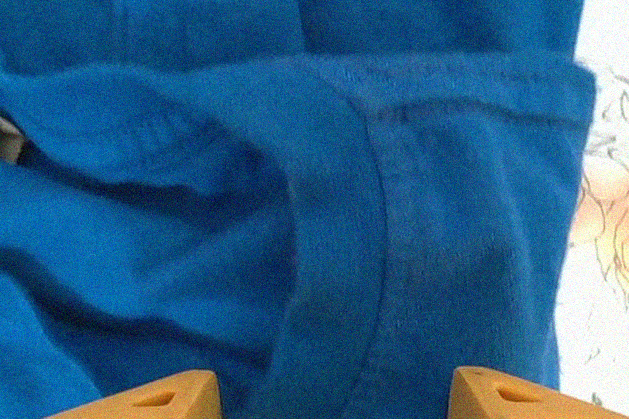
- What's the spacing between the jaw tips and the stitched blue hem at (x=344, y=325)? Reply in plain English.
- It measures 1.2 cm.
